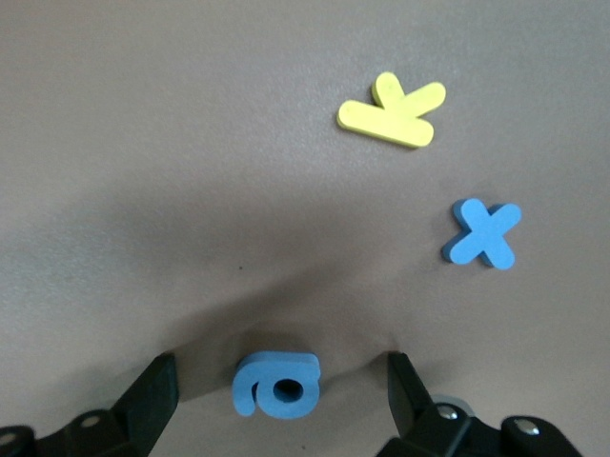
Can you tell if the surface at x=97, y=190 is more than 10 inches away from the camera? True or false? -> false
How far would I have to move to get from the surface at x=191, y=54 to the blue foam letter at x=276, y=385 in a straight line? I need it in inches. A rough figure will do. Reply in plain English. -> The distance is about 5 inches.
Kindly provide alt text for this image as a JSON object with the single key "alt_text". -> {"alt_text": "Black gripper fingers on either side of a blue letter-shaped piece on a grey surface, with a yellow and another blue letter-shaped piece further up."}
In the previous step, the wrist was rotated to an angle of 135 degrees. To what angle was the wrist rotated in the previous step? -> 135 degrees
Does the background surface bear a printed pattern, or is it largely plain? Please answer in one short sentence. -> It is largely plain, with no printed pattern.
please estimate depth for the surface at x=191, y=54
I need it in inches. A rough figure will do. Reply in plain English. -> Roughly 5 inches from the viewpoint.
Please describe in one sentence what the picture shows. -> Three letter-shaped pieces, one yellow and two blue, lie on a plain grey surface, with two black gripper fingers reaching in from the bottom edge around one of the blue pieces.
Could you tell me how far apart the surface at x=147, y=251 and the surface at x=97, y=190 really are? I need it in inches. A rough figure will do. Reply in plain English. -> About 1 inch, straight-line.
